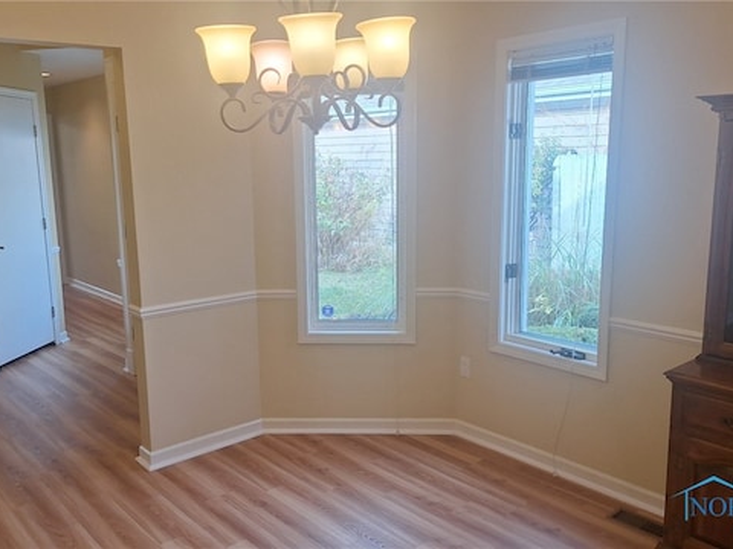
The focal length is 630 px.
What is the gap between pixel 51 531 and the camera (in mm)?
2825

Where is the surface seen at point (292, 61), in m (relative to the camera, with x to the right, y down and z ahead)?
(-0.24, -0.68, 2.01)

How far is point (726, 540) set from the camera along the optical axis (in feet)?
7.81

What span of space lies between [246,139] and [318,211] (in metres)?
0.57

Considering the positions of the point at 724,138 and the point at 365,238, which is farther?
the point at 365,238

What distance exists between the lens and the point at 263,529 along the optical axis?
112 inches

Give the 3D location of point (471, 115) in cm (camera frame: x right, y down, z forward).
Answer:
(56, -86, 342)

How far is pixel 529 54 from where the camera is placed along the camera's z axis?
3.15 meters

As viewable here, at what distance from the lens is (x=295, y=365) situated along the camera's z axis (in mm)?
3793

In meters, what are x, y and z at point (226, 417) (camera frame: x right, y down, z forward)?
(-0.82, 0.84, 3.69)

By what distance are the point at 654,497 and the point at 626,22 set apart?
7.10 ft

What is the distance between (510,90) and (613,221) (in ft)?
2.86

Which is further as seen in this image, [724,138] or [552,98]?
[552,98]

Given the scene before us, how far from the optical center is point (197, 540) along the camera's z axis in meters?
2.76

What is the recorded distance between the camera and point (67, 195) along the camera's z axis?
8.20m

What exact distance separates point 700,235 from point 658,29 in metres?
0.89

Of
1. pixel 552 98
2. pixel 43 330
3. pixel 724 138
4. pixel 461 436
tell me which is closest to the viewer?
pixel 724 138

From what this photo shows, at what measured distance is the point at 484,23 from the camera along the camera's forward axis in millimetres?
3287

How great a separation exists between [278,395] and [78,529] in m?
1.32

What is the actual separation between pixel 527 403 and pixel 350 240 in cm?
135

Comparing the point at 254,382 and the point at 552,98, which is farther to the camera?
the point at 254,382

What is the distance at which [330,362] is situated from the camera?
3782 millimetres

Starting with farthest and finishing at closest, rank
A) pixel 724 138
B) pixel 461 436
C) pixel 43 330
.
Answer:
pixel 43 330 > pixel 461 436 > pixel 724 138
